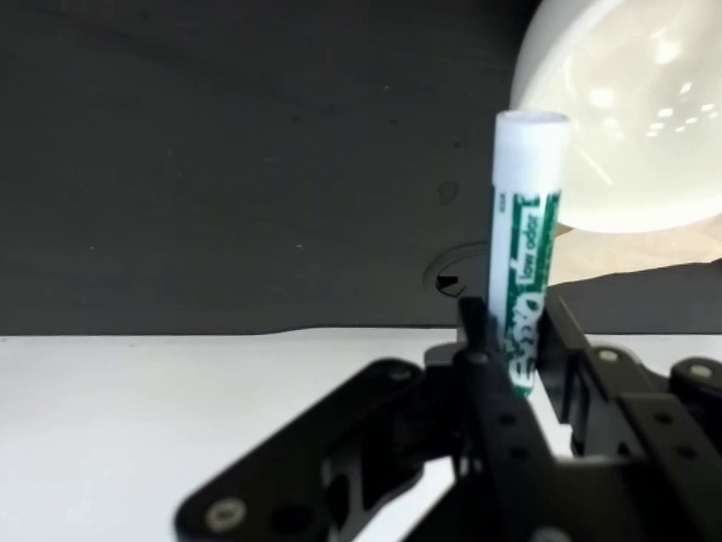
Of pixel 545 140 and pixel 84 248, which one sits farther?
pixel 84 248

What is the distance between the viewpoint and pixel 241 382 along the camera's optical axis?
451mm

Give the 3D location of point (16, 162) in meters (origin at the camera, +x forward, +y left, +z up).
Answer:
(0.256, 0.150, 0.048)

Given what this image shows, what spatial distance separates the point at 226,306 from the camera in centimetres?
38.1

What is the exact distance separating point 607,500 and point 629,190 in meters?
0.174

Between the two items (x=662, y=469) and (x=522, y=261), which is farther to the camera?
(x=522, y=261)

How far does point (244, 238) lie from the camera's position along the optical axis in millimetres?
319

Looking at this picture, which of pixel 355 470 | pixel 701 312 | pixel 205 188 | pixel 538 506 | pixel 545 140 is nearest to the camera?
pixel 538 506

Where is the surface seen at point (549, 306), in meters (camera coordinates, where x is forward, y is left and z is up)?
(0.153, -0.054, -0.010)

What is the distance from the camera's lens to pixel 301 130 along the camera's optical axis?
0.255m

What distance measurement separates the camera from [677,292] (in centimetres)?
42.4

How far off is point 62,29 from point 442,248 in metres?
0.221

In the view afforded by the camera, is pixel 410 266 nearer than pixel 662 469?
No

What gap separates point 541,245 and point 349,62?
0.129 meters

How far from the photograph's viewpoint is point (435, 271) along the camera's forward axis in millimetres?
365

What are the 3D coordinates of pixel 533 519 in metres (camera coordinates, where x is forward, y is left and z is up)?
(0.071, -0.023, -0.033)

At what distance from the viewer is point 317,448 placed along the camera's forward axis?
97 mm

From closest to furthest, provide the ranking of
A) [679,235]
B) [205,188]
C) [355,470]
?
[355,470] < [205,188] < [679,235]

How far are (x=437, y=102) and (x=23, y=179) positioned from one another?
0.191 m

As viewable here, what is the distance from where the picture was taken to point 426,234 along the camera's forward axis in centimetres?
33.1

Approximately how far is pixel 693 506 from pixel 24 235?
0.319m

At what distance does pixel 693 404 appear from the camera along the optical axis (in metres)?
0.109

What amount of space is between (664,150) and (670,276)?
0.694ft
